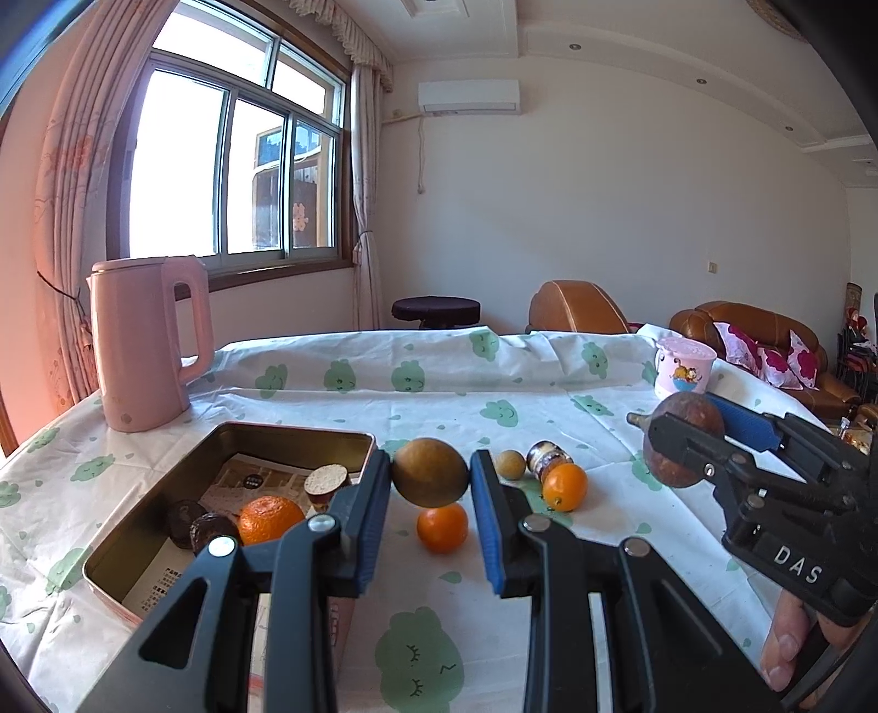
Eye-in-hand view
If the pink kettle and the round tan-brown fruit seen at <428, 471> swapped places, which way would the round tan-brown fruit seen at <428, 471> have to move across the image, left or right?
Left
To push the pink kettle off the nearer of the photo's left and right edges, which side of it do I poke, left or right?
Right
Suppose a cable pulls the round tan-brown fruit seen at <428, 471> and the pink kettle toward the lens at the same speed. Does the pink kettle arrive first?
No
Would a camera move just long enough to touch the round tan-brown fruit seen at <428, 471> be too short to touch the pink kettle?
Yes
